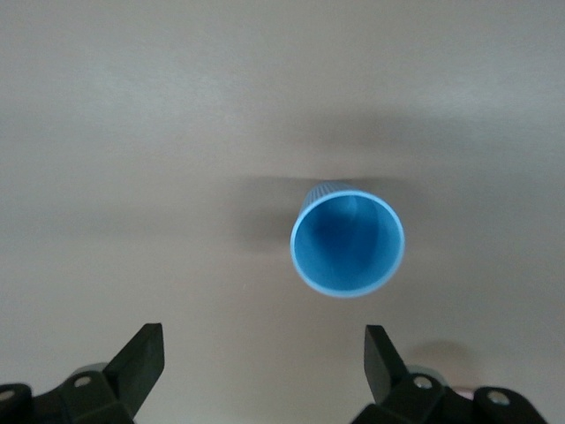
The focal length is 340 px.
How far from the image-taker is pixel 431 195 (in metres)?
0.346

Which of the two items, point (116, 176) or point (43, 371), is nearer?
point (116, 176)

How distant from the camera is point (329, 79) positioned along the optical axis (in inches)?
12.43

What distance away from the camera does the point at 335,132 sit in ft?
1.079

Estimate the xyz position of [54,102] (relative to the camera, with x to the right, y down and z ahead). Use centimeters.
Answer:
(-21.9, -10.7, 32.1)

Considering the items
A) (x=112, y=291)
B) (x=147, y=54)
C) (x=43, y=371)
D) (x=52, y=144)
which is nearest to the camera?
(x=147, y=54)

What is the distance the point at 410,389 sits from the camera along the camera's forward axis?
0.101 m

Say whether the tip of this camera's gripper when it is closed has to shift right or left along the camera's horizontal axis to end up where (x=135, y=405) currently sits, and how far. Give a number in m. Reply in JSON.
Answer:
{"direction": "left", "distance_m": 0.043}

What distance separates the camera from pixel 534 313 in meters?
0.384

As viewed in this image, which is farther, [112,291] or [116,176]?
[112,291]

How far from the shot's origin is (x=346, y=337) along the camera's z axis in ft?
1.292

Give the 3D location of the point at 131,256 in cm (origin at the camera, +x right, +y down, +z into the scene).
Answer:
(-16.4, 4.4, 36.5)

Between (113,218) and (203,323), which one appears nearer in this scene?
(113,218)

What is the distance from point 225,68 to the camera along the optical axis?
1.027 ft

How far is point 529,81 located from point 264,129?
0.824 feet

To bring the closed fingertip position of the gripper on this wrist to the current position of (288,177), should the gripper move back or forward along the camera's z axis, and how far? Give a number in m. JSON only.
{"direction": "forward", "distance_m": 0.177}

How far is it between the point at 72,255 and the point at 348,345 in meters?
0.322

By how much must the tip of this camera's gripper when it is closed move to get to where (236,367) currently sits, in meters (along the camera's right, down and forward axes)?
(-0.048, 0.117, 0.241)

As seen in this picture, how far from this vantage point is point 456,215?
352 millimetres

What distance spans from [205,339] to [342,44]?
34.2cm

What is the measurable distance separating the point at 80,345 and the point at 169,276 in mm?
145

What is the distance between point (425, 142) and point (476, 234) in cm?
11.4

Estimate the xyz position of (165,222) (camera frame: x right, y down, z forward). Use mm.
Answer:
(-124, 7, 354)

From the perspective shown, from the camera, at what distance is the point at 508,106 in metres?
0.322

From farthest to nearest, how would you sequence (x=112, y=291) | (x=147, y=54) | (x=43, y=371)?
(x=43, y=371), (x=112, y=291), (x=147, y=54)

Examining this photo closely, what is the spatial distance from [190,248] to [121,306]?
109 millimetres

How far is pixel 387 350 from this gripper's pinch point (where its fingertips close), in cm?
6.3
